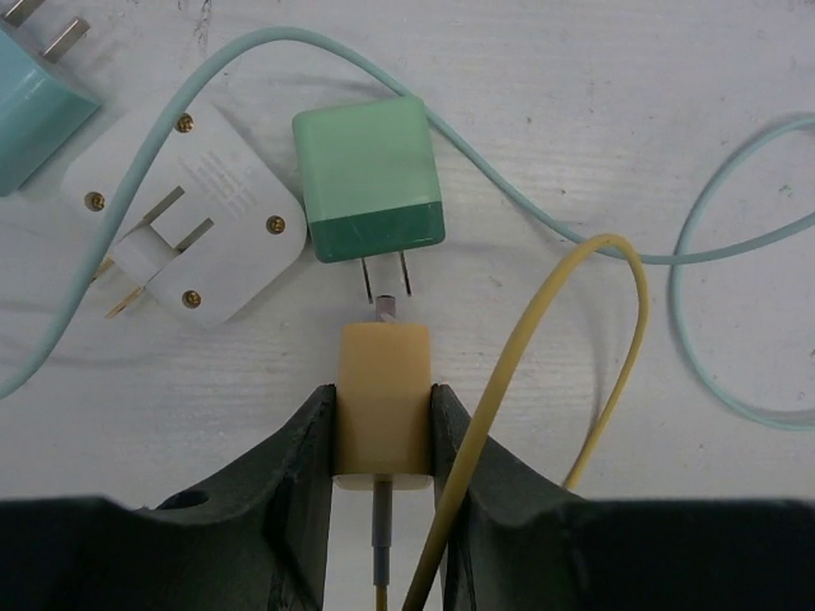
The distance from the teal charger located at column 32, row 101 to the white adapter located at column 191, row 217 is 5 cm.
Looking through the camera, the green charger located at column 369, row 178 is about 14 cm away.
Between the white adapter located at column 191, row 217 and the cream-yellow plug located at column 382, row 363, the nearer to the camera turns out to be the cream-yellow plug.
